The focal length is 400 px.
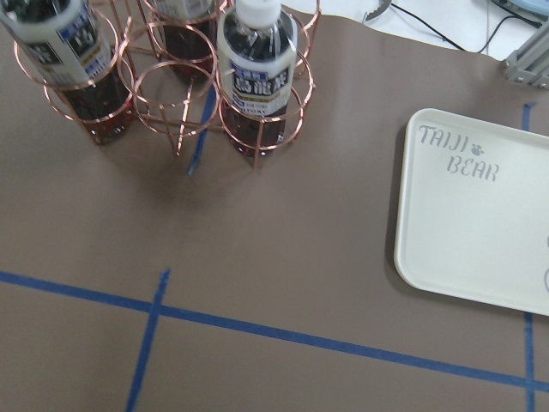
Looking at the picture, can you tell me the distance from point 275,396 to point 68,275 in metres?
0.24

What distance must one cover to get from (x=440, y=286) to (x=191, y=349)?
10.78 inches

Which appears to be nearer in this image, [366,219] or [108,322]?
[108,322]

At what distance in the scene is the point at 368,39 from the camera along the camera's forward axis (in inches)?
20.79

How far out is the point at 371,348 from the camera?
1.363 feet

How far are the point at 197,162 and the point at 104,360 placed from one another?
22.5cm

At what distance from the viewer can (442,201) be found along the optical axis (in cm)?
46.9

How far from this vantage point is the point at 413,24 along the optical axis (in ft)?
1.82

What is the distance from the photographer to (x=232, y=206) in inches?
17.45

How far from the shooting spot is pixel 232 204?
444 millimetres

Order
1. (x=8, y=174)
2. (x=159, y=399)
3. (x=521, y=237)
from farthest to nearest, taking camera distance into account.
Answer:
1. (x=521, y=237)
2. (x=8, y=174)
3. (x=159, y=399)

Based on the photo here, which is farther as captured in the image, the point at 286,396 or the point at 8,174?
the point at 8,174

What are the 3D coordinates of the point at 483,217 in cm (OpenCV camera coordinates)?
(24.5, 1.1, 46.8)

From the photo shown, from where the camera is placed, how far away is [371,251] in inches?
17.51

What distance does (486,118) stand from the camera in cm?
50.9

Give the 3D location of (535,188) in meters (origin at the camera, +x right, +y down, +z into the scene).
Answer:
(0.319, -0.024, 0.486)

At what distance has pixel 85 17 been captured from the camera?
0.30 metres

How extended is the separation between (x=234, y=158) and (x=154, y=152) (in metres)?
0.09

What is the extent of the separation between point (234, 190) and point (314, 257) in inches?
4.56

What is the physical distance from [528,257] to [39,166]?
0.56 m

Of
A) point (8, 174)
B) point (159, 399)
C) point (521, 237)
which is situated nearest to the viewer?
point (159, 399)

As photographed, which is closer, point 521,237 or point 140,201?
point 140,201

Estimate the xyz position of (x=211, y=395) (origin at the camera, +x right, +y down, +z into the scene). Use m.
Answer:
(-0.062, 0.182, 0.388)
